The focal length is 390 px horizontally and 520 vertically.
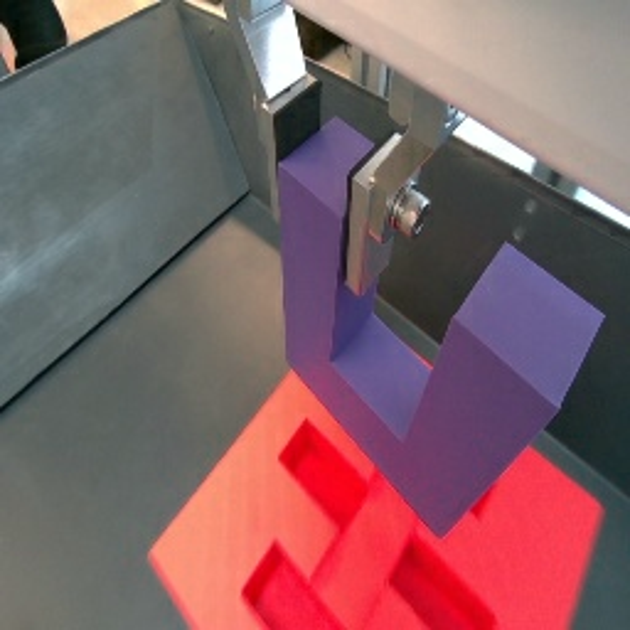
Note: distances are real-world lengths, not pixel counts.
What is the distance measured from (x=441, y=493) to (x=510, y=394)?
0.063 m

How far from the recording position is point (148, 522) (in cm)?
32.9

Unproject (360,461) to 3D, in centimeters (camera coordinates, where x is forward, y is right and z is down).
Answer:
(29.4, 4.0, 8.4)

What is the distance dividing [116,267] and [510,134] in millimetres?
452

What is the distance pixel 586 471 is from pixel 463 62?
375mm

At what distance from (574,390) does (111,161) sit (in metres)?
0.507

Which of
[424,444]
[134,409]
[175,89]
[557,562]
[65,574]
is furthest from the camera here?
[175,89]

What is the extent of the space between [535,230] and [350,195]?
0.243 meters

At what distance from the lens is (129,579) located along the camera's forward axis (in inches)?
12.14

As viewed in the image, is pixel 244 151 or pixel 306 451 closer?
pixel 306 451

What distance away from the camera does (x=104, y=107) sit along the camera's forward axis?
0.444 m

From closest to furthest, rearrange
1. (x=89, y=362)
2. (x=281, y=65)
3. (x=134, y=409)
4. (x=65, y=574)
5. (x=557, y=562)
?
(x=281, y=65)
(x=557, y=562)
(x=65, y=574)
(x=134, y=409)
(x=89, y=362)

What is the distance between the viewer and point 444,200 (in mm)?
349

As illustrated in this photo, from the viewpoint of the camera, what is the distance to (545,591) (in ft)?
0.815

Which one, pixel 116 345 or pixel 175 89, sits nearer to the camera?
pixel 116 345

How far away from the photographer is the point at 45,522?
0.331m

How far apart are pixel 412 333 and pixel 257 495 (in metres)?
0.215

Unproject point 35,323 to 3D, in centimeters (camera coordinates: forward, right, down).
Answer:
(39.8, -28.5, 0.7)

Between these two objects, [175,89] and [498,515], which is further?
[175,89]

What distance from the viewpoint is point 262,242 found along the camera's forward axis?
485mm

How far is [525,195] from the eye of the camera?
0.296 metres

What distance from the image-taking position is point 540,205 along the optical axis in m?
0.291

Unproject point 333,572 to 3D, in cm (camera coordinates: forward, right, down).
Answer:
(26.6, 1.8, 13.5)
